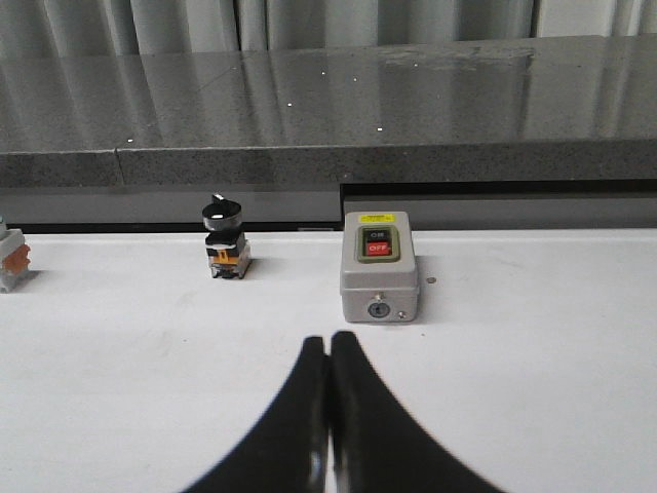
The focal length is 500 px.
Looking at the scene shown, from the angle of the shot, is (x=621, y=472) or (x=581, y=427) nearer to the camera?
(x=621, y=472)

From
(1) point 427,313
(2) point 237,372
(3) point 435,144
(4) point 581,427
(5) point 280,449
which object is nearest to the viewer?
(5) point 280,449

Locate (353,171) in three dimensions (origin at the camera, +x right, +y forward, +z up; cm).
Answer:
(2.8, 49.0, 6.2)

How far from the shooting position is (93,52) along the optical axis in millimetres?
1145

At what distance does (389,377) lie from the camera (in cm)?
34.5

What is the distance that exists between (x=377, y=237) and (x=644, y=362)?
0.666 ft

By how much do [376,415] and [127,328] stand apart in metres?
0.372

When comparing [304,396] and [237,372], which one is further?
[237,372]

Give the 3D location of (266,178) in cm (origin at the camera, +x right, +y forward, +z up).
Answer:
(-5.9, 50.4, 5.6)

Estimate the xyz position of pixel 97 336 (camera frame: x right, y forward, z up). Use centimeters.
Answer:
(-17.9, 40.0, -8.0)

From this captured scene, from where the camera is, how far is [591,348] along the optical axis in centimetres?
35.7

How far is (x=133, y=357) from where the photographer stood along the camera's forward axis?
376mm

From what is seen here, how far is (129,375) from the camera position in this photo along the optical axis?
0.360 meters

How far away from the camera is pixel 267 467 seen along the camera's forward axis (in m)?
0.065

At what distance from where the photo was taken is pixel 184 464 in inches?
11.60

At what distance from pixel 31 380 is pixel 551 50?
2.838ft

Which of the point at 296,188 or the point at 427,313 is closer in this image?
the point at 427,313

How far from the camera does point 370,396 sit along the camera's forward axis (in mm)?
84

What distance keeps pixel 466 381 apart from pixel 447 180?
0.211 metres

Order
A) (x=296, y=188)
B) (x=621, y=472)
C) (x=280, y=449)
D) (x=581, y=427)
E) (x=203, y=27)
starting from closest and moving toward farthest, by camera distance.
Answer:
(x=280, y=449) < (x=621, y=472) < (x=581, y=427) < (x=296, y=188) < (x=203, y=27)

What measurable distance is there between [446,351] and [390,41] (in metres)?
0.884

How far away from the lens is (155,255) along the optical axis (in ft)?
1.673

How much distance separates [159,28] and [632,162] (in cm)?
96.0
